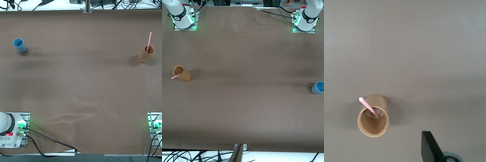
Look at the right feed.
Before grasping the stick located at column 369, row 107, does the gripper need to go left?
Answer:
Yes.
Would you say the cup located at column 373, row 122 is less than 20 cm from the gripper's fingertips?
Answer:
No.
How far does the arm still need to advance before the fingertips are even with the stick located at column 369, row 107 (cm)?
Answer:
25.8
